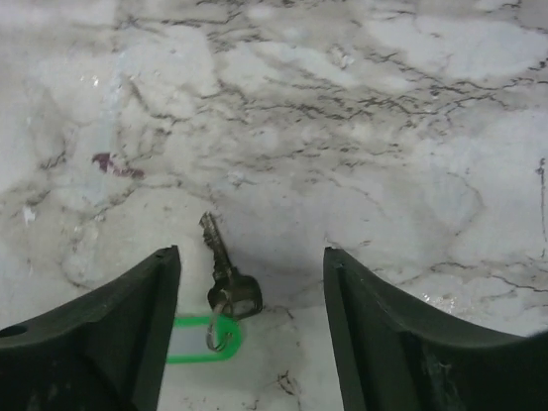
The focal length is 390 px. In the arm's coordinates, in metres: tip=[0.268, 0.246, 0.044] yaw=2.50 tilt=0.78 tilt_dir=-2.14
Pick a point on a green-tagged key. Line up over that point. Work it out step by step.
Green-tagged key: at (188, 347)
Spot straight below the gripper: (260, 245)
Error right in the picture ≈ -0.035 m
Error up in the picture ≈ -0.050 m
Picture right, in the arm's axes = (cos(yaw), sin(yaw)) = (cos(2.50), sin(2.50)) = (-0.801, 0.598)
Picture up, in the arm's axes = (-sin(yaw), cos(yaw)) = (-0.598, -0.801)
Move = error right × picture right + error up × picture up = -0.035 × (-0.801, 0.598) + (-0.050) × (-0.598, -0.801) = (0.058, 0.019) m
Target = tip + move = (0.268, 0.246) + (0.058, 0.019) = (0.326, 0.265) m
Distance to move = √(0.058² + 0.019²) = 0.061 m
Lined up before moving (within 0.02 m)? 0.061 ≥ 0.02, so no
